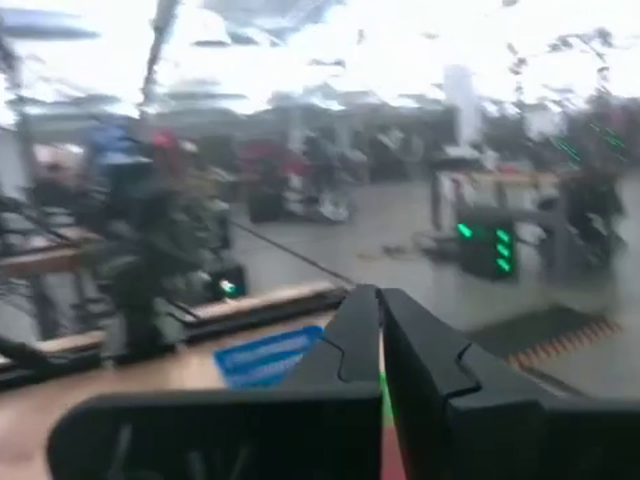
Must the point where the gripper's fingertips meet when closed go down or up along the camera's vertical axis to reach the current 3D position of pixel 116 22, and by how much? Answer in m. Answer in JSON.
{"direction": "up", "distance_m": 1.731}

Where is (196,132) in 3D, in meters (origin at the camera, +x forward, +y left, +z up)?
(4.116, 1.149, 1.005)

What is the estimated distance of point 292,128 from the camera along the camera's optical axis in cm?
432.4

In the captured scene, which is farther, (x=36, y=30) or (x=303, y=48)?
(x=303, y=48)

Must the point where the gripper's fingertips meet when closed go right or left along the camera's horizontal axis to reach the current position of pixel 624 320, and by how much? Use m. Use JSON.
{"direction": "right", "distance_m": 1.787}

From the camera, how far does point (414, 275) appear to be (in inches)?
145.47

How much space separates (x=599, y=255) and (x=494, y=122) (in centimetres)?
149.7

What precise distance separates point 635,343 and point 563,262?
124.9cm

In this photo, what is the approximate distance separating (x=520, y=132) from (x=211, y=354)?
154.24 inches

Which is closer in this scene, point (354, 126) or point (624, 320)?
point (624, 320)

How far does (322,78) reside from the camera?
4245mm

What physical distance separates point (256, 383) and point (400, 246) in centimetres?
383.3

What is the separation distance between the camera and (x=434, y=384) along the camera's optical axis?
2.46 inches

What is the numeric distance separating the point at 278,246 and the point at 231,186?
735 millimetres

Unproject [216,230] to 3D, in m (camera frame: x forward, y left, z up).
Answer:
(0.647, 0.151, 0.015)

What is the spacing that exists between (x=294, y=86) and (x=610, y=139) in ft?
9.54

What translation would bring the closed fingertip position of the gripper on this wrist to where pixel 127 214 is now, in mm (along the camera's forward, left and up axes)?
(464, 265, 52)

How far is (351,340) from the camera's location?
0.240 feet

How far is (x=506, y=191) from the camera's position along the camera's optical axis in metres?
3.74

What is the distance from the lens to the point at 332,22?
419.7cm

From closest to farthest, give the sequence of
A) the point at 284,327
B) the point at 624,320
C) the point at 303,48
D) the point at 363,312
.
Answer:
1. the point at 363,312
2. the point at 284,327
3. the point at 624,320
4. the point at 303,48

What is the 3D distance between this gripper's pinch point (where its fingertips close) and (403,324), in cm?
2.7

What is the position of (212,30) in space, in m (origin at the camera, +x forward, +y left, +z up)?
(4.082, 0.999, 1.963)

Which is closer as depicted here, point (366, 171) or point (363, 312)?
point (363, 312)

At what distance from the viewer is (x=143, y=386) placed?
61.5cm

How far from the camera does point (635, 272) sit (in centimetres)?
311.8

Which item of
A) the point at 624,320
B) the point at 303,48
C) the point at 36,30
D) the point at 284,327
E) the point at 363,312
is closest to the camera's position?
the point at 363,312
